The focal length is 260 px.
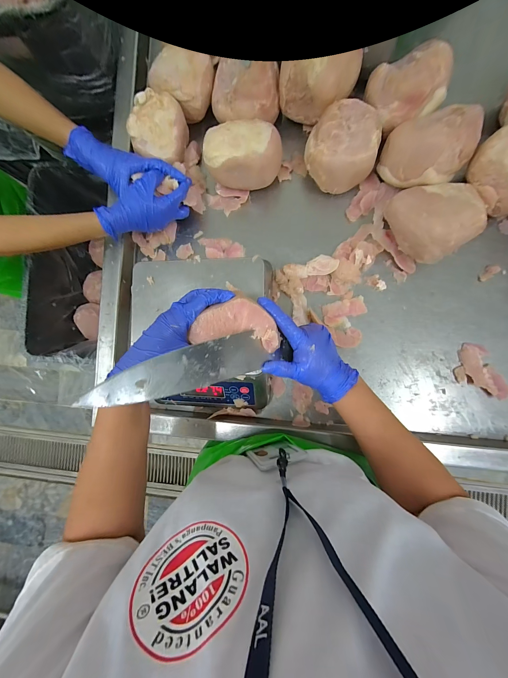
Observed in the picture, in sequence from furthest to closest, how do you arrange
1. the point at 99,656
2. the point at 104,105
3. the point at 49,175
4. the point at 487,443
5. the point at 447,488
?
the point at 49,175 > the point at 104,105 > the point at 487,443 > the point at 447,488 > the point at 99,656

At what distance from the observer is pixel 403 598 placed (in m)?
0.176

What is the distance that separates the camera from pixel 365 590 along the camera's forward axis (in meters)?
0.176

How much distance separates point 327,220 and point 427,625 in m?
0.555

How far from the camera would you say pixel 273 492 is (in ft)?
0.864

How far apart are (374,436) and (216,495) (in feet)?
0.713

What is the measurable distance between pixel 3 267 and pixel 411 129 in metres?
1.000

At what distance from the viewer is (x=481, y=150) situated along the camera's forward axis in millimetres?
429

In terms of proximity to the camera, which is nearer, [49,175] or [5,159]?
[49,175]

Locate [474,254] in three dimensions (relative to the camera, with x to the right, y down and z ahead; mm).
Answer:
(425, -164, 503)

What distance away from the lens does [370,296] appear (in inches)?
19.81

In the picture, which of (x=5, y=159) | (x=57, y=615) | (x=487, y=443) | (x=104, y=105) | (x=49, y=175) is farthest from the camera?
(x=5, y=159)

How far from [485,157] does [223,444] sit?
2.141 ft

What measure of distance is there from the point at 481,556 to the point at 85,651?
31.0cm

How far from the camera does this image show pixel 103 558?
0.840 ft

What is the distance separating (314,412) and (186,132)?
60.0cm

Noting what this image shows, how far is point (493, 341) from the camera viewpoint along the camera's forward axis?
47.9cm

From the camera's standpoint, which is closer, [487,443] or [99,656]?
[99,656]

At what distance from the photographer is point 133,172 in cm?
46.1

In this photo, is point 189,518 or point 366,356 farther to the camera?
point 366,356

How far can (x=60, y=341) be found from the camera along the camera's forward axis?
2.609ft

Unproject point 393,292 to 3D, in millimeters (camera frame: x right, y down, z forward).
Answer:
(271, -90, 504)

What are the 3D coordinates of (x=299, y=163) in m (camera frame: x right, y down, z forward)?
(0.093, -0.355, 0.528)
